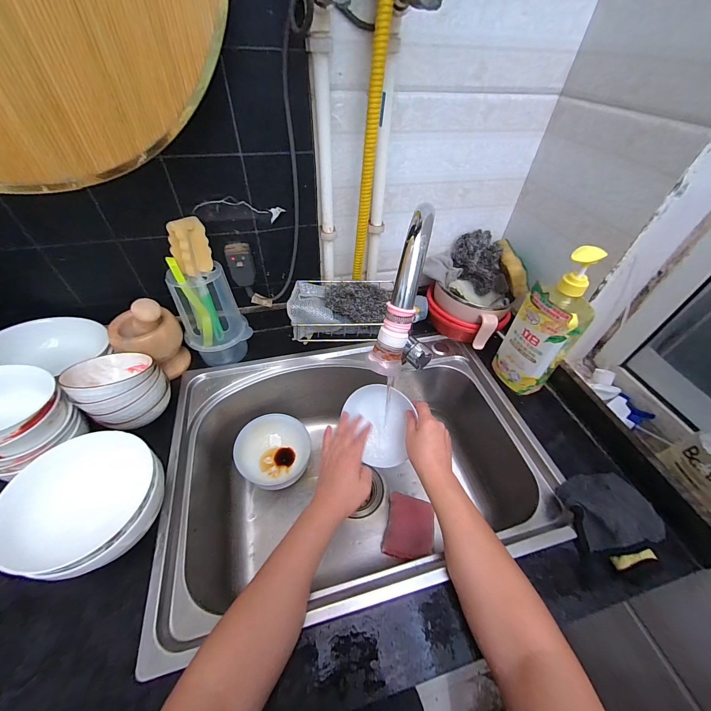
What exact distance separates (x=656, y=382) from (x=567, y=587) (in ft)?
1.719

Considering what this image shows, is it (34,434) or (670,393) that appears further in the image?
(670,393)

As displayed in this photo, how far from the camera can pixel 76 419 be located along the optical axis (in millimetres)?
433

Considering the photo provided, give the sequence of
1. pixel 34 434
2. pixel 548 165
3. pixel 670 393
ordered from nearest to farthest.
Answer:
pixel 34 434
pixel 548 165
pixel 670 393

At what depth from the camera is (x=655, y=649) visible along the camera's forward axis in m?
0.498

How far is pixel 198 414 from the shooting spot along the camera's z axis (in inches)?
20.95

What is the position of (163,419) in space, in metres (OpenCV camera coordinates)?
(-0.312, 0.105, 0.498)

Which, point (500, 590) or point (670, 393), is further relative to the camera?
point (670, 393)

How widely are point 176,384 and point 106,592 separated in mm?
301

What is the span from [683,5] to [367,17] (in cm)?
35.9

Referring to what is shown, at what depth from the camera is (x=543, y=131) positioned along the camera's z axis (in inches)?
21.18

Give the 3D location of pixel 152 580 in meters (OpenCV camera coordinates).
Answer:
(-0.240, 0.267, 0.363)

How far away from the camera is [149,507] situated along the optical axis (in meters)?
0.362

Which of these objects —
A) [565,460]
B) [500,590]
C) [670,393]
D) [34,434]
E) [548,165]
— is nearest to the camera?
[500,590]

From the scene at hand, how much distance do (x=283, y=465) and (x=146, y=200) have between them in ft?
1.734

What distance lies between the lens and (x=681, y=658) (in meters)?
0.464

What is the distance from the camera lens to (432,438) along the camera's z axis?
45.7 centimetres

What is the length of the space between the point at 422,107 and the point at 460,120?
70 mm

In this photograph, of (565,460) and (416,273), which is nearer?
(416,273)

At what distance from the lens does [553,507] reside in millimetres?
453

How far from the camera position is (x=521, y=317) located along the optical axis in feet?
1.693

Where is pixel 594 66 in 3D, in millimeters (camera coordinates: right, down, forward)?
(346, -419, 444)

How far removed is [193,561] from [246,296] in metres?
0.433
